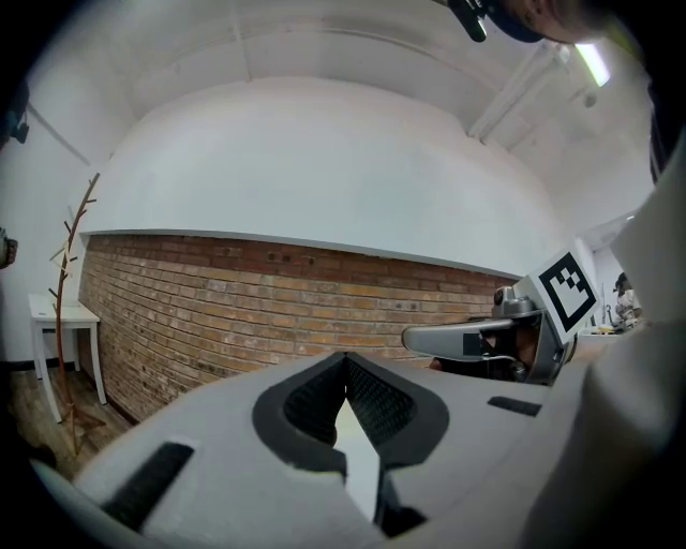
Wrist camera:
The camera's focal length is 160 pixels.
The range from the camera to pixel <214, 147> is 66.7 cm.
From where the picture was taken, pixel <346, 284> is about 76.8 cm away.
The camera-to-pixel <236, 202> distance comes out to 62.4 cm.
